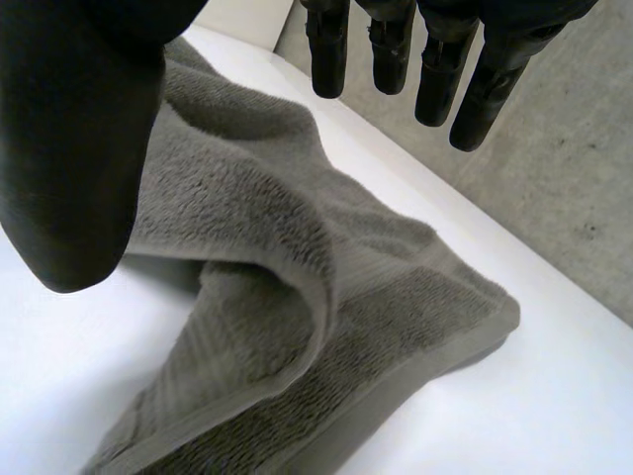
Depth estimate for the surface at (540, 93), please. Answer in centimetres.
59.6
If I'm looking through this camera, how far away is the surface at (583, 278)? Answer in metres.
0.575
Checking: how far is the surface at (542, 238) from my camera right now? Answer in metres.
0.609
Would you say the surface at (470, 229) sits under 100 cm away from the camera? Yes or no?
yes
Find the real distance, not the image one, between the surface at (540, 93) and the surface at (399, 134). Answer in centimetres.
25.0
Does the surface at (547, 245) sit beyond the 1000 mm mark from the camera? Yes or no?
no
